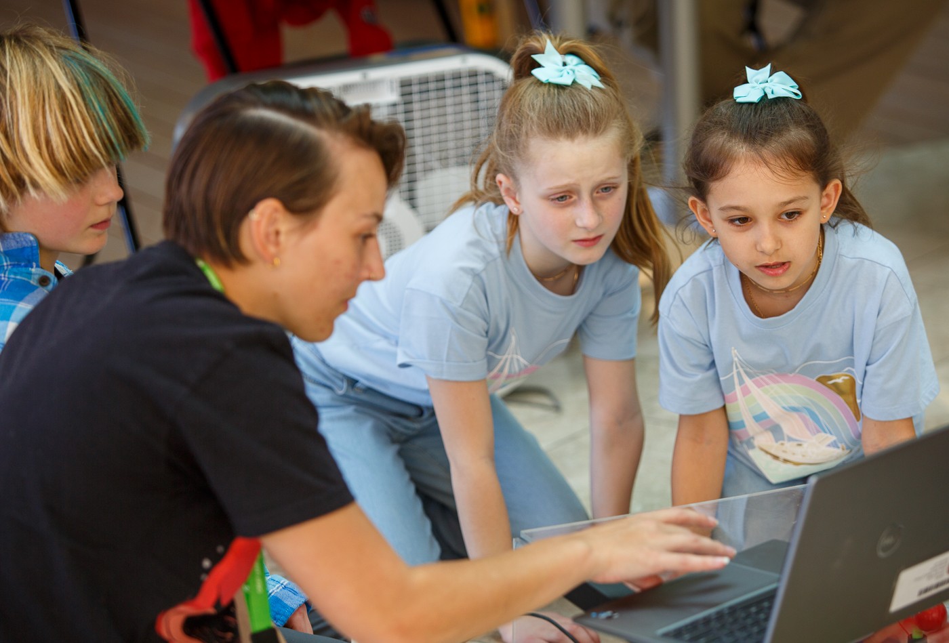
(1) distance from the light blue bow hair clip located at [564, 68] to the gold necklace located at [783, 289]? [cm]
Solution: ~37 cm
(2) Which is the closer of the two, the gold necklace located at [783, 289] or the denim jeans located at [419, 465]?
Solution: That would be the gold necklace.
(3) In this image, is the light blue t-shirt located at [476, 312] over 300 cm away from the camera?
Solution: No
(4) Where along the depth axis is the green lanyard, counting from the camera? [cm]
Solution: Roughly 150 cm.
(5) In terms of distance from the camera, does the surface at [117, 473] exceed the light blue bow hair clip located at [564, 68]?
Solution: No
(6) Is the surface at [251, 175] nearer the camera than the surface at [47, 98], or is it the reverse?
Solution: The surface at [251, 175] is closest.
